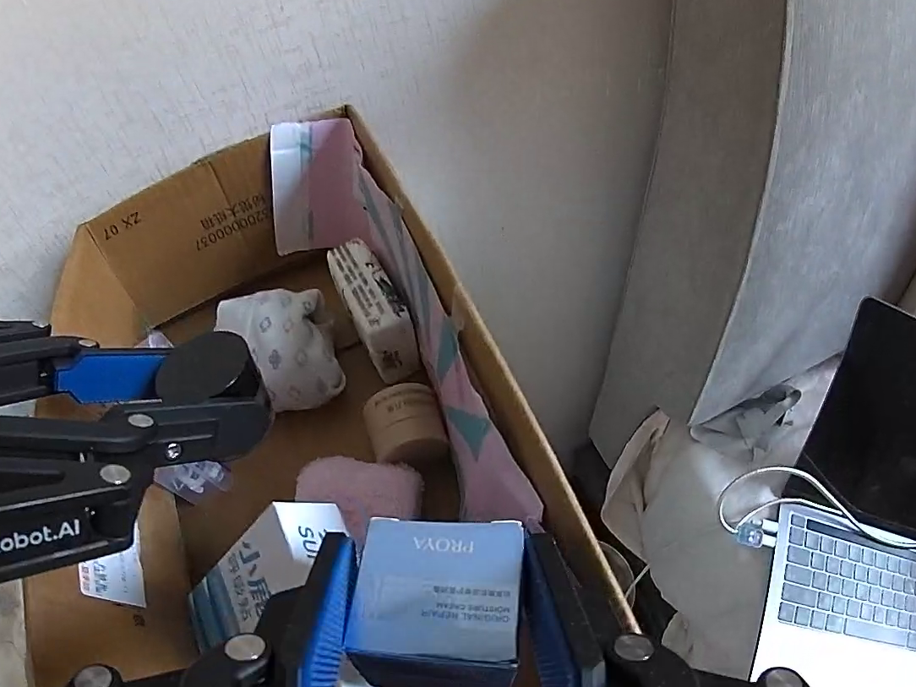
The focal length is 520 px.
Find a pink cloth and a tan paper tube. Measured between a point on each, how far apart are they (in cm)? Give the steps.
Pink cloth: pixel (357, 498), depth ≈ 20.3 cm
Tan paper tube: pixel (403, 419), depth ≈ 22.0 cm
Offset across the image ≈ 3.6 cm
Depth offset = 22.0 − 20.3 = 1.7 cm
Distance = √(offset across the image² + depth offset²) = √(3.6² + 1.7²) = 4.0 cm
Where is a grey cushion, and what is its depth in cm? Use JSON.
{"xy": [798, 137], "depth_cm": 20.4}
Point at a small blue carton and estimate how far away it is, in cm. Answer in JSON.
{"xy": [439, 602], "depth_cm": 10.8}
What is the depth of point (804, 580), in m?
0.359
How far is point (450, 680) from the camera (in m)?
0.108
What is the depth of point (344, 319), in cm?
28.3
